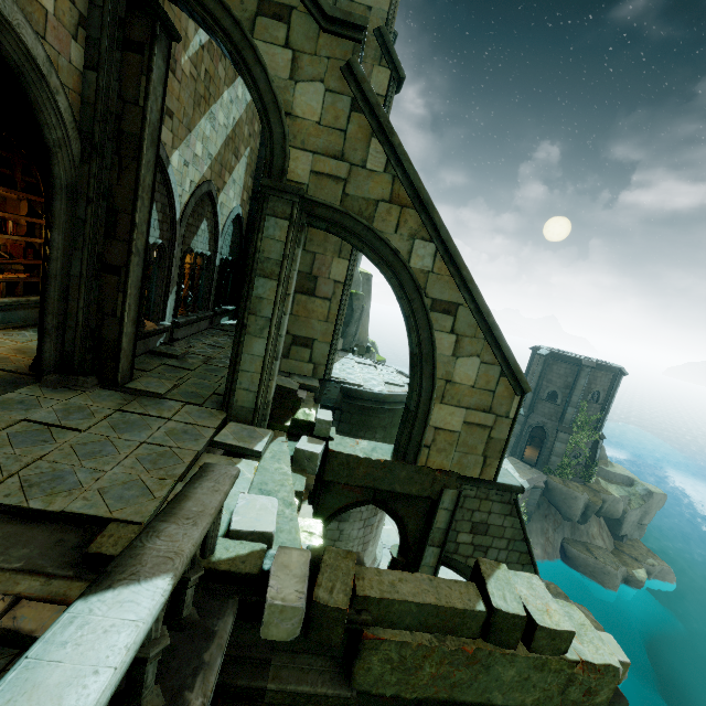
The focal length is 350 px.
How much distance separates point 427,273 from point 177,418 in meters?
5.57

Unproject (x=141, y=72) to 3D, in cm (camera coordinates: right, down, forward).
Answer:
(-373, -496, 623)

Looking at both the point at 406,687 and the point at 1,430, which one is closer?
the point at 406,687

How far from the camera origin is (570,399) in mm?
28344

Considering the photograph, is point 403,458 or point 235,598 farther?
point 403,458

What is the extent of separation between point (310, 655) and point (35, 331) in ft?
36.1

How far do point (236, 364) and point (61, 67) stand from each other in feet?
17.9

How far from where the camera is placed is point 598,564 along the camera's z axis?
2497 cm

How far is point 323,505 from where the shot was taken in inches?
316

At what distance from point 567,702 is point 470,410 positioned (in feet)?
15.0

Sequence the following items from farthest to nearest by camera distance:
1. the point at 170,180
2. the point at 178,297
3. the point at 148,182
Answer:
the point at 178,297 → the point at 170,180 → the point at 148,182

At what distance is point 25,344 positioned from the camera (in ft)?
28.5

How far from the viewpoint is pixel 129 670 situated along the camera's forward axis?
2238 millimetres

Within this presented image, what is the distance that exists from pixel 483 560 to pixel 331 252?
892 centimetres

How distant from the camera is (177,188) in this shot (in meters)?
10.1

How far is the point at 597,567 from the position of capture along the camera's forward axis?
24953 millimetres

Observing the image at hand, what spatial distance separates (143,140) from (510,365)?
27.2 ft

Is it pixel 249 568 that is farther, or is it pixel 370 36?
pixel 370 36

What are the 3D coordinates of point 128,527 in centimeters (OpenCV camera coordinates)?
(-243, 189, 382)

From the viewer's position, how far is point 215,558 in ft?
12.1

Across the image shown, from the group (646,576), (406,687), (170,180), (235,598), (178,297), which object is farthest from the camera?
(646,576)

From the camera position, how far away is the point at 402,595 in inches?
149

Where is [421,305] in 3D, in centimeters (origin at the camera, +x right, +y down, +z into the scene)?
(141, -98, 720)
